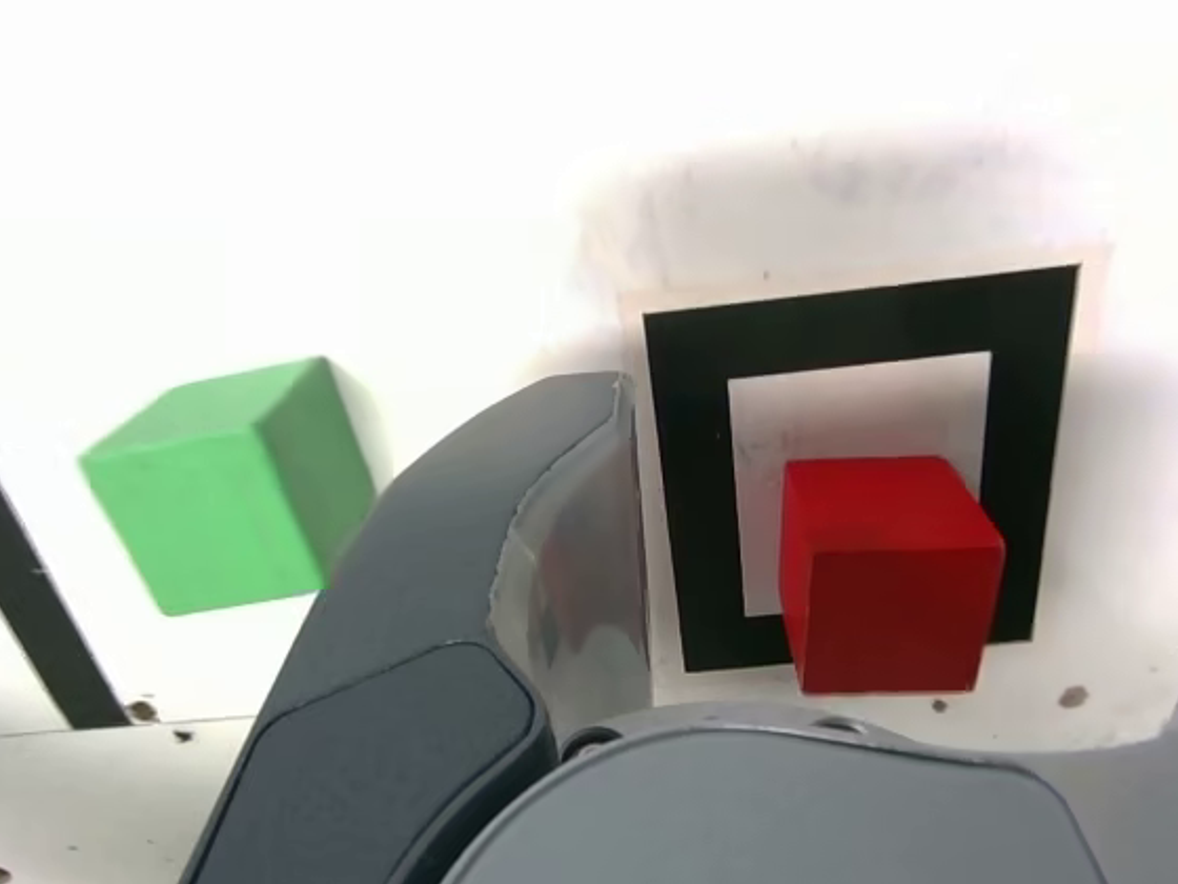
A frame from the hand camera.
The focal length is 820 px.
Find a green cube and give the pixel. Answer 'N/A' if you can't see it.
(x=230, y=489)
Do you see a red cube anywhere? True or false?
True.
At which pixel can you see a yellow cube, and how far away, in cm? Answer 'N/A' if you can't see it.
N/A
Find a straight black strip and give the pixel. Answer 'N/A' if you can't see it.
(x=17, y=579)
